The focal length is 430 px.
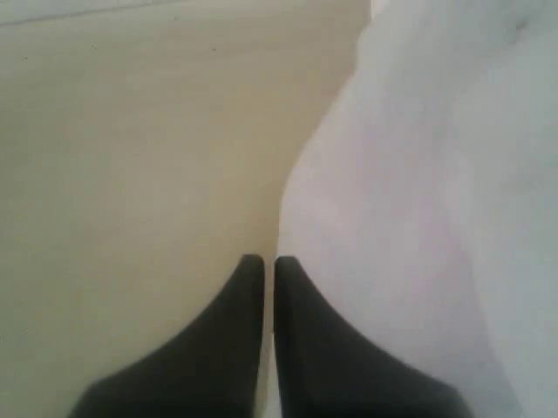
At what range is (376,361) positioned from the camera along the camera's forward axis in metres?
0.065

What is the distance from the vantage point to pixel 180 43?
0.293 metres

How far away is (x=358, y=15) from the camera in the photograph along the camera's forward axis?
309 millimetres

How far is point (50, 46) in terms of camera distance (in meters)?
0.287

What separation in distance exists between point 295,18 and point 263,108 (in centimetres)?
8.4

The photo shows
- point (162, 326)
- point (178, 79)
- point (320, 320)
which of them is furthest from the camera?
point (178, 79)

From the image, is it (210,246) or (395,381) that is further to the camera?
(210,246)

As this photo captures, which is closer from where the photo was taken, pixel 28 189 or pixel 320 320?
pixel 320 320

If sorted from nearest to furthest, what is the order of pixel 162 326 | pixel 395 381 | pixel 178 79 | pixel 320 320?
pixel 395 381 < pixel 320 320 < pixel 162 326 < pixel 178 79

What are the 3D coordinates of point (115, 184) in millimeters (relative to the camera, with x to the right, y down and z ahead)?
(-90, -3, 241)

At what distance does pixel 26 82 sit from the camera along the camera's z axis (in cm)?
27.2

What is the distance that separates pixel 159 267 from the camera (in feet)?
0.721

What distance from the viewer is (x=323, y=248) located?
22.0 centimetres

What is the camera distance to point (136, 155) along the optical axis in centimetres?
25.0

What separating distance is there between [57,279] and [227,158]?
10.8 centimetres

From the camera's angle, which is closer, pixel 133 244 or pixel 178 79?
pixel 133 244

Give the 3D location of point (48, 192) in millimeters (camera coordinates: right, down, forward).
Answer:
(-125, 1, 237)

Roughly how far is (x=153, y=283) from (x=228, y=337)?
0.508 feet

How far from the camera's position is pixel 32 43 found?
287 millimetres

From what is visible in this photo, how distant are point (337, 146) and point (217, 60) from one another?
10.5 cm

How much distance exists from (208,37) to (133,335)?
0.199 m

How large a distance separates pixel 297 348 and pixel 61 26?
0.998ft

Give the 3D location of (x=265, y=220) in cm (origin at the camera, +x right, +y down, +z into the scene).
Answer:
(-0.6, 1.7, 23.4)
